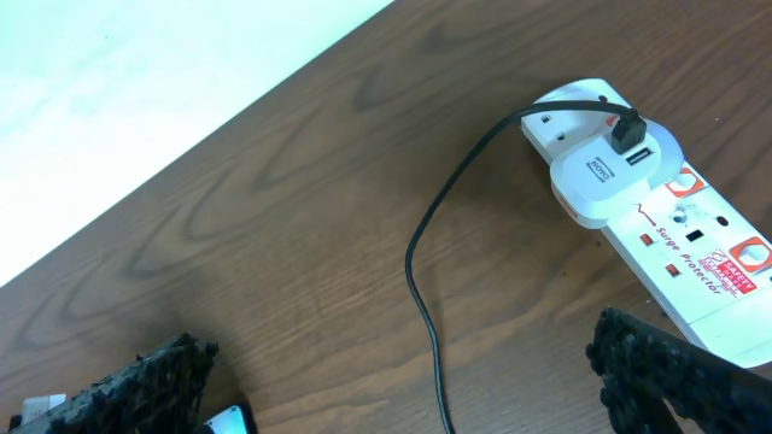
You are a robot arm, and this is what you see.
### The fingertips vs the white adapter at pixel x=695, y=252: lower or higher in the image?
Lower

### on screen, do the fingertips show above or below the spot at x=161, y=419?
Above

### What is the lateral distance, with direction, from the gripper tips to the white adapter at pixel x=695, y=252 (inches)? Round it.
Right 7 in

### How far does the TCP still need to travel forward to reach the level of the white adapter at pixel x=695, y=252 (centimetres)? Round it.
Approx. 13 cm

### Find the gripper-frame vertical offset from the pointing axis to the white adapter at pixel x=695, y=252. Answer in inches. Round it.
Down 2 in

